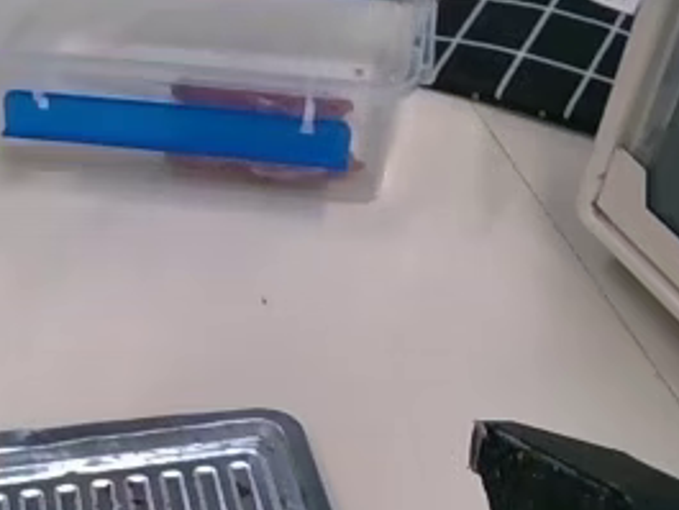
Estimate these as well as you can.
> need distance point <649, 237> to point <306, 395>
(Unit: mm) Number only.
150
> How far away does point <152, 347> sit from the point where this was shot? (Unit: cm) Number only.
41
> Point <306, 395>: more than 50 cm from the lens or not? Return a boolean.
False
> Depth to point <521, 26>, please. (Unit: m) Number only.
0.60
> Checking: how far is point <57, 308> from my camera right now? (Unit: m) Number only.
0.42
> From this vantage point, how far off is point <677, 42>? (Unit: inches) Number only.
16
